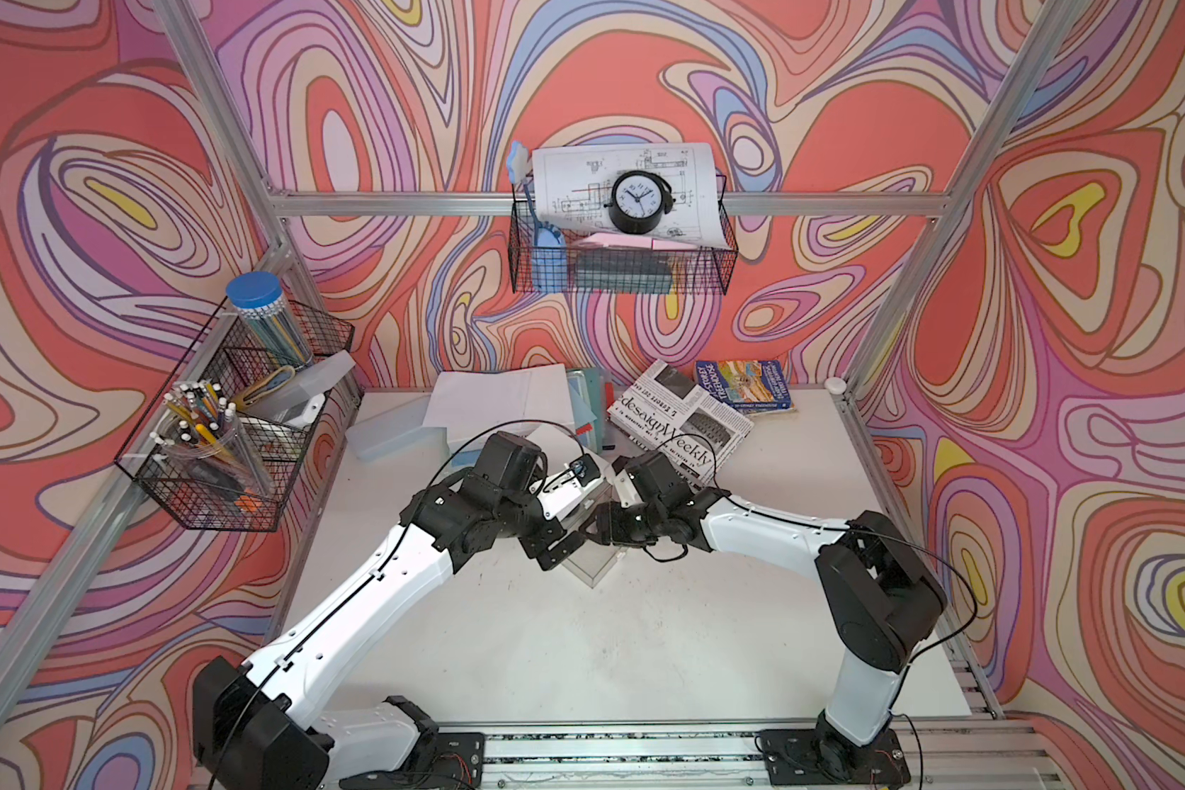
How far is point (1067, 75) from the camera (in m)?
0.715
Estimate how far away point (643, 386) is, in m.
1.114
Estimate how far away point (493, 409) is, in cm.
110.9
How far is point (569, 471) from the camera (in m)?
0.646
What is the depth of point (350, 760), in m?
0.528
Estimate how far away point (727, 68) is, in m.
0.788
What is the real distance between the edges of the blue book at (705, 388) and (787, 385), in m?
0.182
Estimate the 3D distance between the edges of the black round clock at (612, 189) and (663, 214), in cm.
9.0
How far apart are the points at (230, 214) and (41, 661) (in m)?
0.667
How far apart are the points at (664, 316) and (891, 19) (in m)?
0.572
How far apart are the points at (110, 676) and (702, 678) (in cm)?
79.4
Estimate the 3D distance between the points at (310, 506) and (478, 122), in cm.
79.5
